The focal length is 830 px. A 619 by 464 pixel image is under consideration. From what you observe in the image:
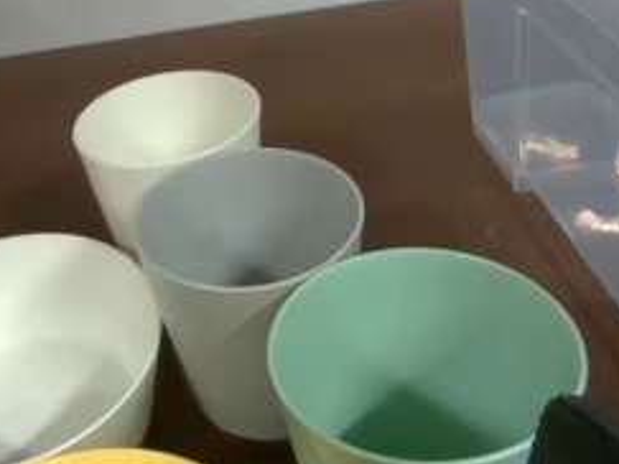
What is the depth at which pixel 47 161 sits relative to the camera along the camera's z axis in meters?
0.470

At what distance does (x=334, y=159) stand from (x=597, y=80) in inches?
6.79

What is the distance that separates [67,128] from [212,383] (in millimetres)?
269

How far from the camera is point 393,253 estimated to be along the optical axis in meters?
0.254

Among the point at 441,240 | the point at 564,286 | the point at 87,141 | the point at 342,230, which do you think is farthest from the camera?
the point at 441,240

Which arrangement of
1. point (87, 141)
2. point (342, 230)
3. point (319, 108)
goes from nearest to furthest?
point (342, 230), point (87, 141), point (319, 108)

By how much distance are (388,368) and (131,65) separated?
1.190 feet

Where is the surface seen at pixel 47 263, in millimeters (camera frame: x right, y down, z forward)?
(-114, 14, 348)

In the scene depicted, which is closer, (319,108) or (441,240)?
(441,240)

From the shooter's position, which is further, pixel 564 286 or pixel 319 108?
pixel 319 108

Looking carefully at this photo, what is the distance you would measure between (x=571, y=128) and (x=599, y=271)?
0.060 metres

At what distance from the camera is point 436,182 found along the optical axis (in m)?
0.425

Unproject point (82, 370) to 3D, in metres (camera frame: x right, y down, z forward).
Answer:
(-0.093, 0.057, 0.336)

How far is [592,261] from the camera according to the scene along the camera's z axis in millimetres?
365

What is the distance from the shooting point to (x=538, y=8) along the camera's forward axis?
0.326m

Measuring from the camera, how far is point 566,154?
353 millimetres

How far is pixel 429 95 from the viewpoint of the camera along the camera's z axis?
0.495 meters

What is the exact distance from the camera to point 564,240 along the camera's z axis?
383 millimetres

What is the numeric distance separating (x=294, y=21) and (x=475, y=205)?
25.0cm

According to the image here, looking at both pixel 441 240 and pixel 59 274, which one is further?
pixel 441 240

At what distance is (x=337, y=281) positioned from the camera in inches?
9.86

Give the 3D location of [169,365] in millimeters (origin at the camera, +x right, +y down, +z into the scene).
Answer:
(-57, 54, 335)

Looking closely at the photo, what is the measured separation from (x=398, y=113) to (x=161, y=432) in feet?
0.803
